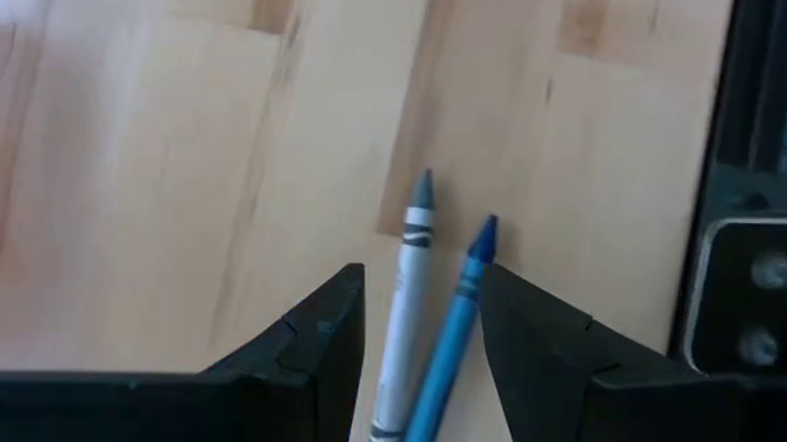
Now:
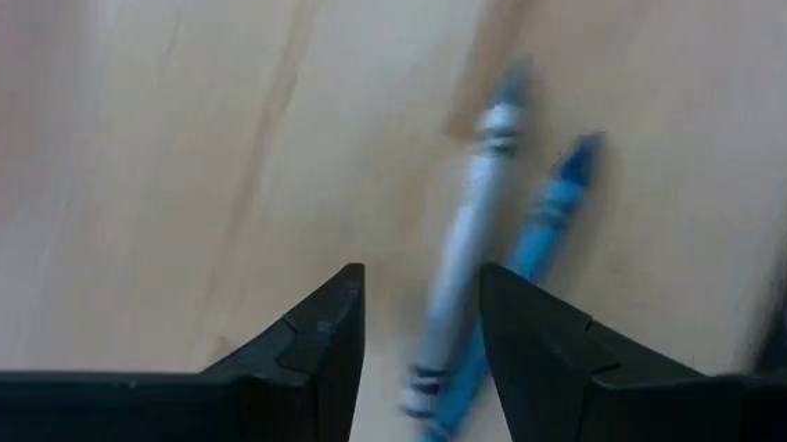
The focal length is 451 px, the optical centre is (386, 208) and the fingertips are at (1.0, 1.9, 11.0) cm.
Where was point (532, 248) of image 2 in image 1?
[457, 318]
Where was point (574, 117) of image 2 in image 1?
[477, 207]
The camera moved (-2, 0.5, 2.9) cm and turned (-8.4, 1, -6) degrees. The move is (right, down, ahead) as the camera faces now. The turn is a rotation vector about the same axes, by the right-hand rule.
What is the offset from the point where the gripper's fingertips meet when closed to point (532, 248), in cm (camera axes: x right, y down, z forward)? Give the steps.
Same point in image 1: (457, 318)
Lens distortion: small
Without the rotation = (457, 318) rotated by (8.4, -1, 6) degrees = (439, 256)
Parallax in x = 439 - 532 = -93 px
Pixels from centre = 439 - 386 = 53 px
Depth = (focal length * move right - pixels from centre * move ahead) / parallax = (451 * (-2) - 53 * 2.9) / (-93) = (-902 - 153.7) / (-93) = -1055.7 / (-93) = 11.4 cm
Right of the camera = (x - centre x) * depth / focal length = (532 - 386) * 11.4 / 451 = 3.7 cm
Down from the camera = (y - centre y) * depth / focal length = (248 - 208) * 11.4 / 451 = 1.0 cm
From the fingertips = (right, down, depth) - fingertips = (3.7, 1.0, 11.4) - (1.0, 1.9, 11.0) = (2.7, -0.9, 0.4) cm
Is that point where the fingertips would close? maybe
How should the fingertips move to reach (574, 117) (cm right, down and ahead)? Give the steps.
Same point in image 1: (477, 207)
Lens distortion: small
Without the rotation = (477, 207) rotated by (8.4, -1, 6) degrees = (473, 150)
Parallax in x = 473 - 574 = -101 px
Pixels from centre = 473 - 386 = 87 px
Depth = (focal length * move right - pixels from centre * move ahead) / parallax = (451 * (-2) - 87 * 2.9) / (-101) = (-902 - 252.3) / (-101) = -1154.3 / (-101) = 11.4 cm
Right of the camera = (x - centre x) * depth / focal length = (574 - 386) * 11.4 / 451 = 4.8 cm
Down from the camera = (y - centre y) * depth / focal length = (117 - 208) * 11.4 / 451 = -2.3 cm
From the fingertips = (right, down, depth) - fingertips = (4.8, -2.3, 11.4) - (1.0, 1.9, 11.0) = (3.8, -4.2, 0.4) cm
Is that point where the fingertips would close? no
